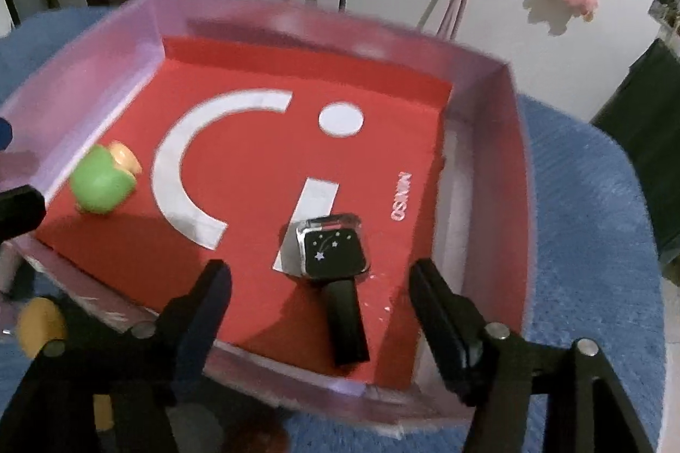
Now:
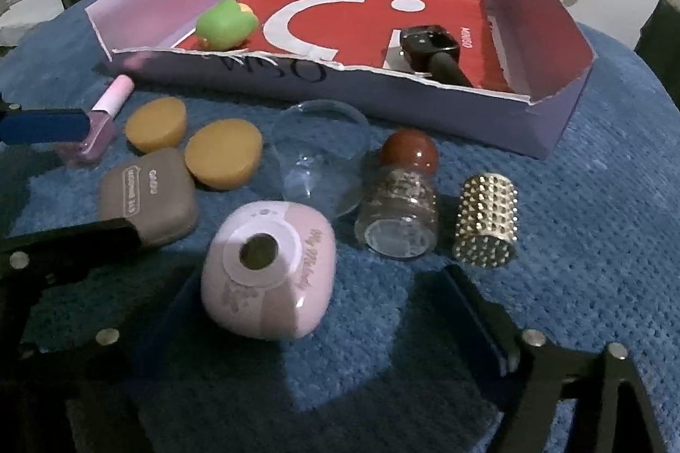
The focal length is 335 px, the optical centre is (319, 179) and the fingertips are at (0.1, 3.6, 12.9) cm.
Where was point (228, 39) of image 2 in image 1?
[101, 209]
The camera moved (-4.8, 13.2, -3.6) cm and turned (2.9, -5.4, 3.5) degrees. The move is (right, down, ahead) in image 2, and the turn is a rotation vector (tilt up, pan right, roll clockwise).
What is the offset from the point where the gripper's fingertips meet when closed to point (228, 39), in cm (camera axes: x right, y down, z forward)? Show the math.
In image 1: (101, 209)
Lens distortion: too large to triangulate
Depth by eye ≈ 21.6 cm
Right of the camera ≈ -6.4 cm
Down from the camera ≈ -9.9 cm
Offset = (right, down, depth) - fingertips = (-6.4, -9.9, 21.6) - (0.1, 3.6, 12.9) = (-6.5, -13.5, 8.7) cm
Between the fingers? no
